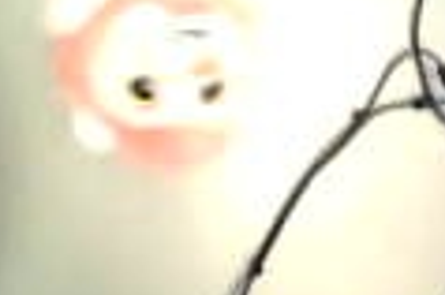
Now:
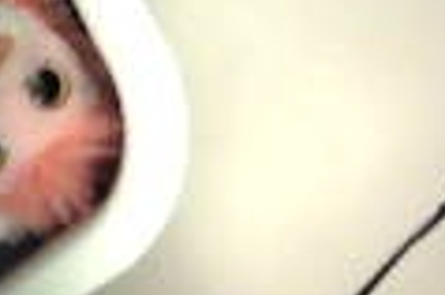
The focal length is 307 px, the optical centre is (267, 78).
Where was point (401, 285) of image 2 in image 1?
[328, 223]
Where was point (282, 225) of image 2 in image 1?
[111, 181]
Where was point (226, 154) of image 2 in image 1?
[26, 120]
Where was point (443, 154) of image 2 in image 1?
[328, 43]
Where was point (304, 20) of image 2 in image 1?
out of view
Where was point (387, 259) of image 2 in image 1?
[279, 198]
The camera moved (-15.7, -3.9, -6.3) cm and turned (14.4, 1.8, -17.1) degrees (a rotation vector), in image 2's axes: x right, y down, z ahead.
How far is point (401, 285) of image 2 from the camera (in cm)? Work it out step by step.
In image 1: (328, 223)
Lens distortion: too large to triangulate
Estimated depth ~ 27.8 cm
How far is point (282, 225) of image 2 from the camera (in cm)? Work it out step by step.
In image 1: (111, 181)
Lens distortion: too large to triangulate
Estimated depth ~ 23.7 cm
